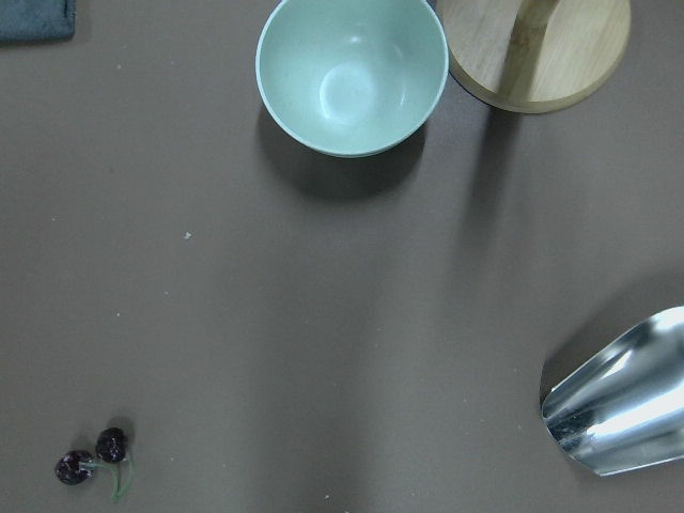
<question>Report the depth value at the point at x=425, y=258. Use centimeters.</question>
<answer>38.7 centimeters.</answer>
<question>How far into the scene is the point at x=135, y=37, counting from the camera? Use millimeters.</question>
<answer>421 millimeters.</answer>
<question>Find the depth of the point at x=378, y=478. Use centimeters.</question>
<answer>37.3 centimeters.</answer>
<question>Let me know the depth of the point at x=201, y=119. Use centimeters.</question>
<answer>41.0 centimeters.</answer>
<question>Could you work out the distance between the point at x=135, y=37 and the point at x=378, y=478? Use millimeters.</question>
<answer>411 millimeters.</answer>
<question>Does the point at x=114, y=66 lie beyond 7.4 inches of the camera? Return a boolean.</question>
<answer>True</answer>
